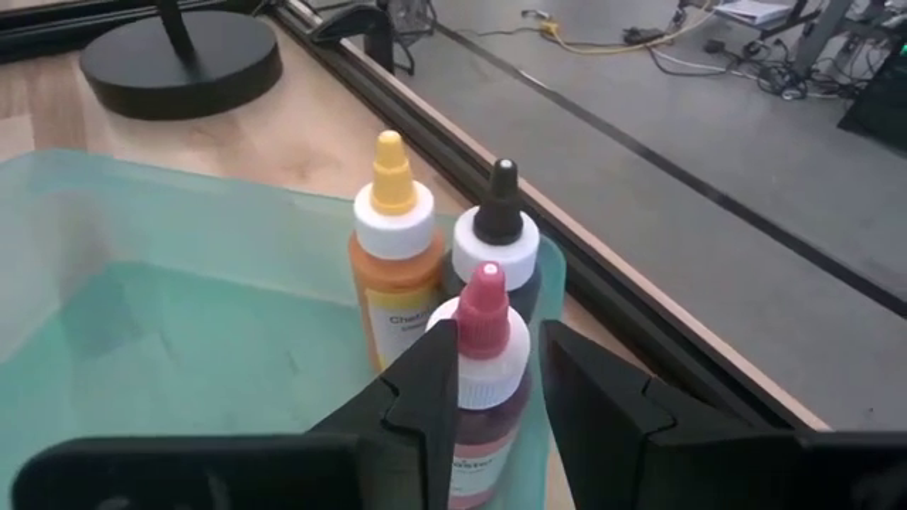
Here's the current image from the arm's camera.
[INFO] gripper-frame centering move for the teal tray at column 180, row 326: 5.8 inches left, 2.2 inches down
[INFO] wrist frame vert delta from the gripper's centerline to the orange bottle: 0.4 inches up
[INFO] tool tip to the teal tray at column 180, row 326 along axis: 4.2 inches
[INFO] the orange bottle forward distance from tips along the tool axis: 1.7 inches
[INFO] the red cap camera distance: 4.2 inches
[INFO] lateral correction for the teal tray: left
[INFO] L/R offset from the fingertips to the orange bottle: 1.2 inches left
